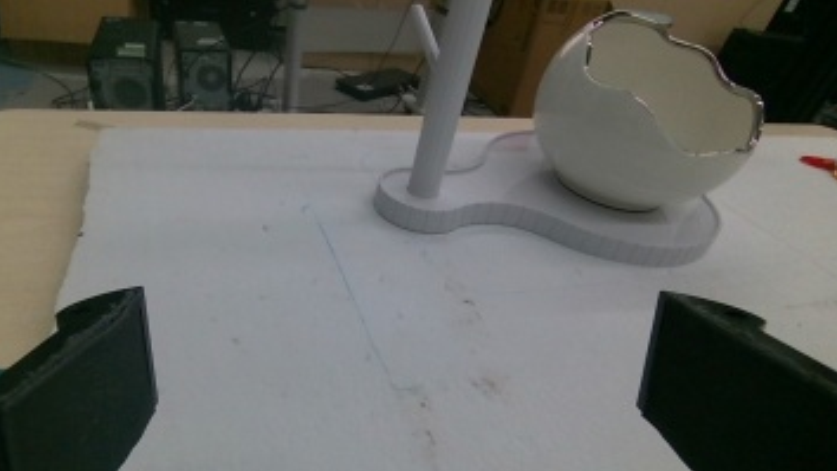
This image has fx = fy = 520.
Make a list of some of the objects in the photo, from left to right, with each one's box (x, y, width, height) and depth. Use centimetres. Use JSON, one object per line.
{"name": "black speaker", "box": [87, 17, 79, 94], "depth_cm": 131.3}
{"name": "black speaker", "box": [173, 21, 59, 90], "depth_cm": 151.2}
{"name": "white ceramic bowl", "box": [534, 12, 230, 199], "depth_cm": 28.8}

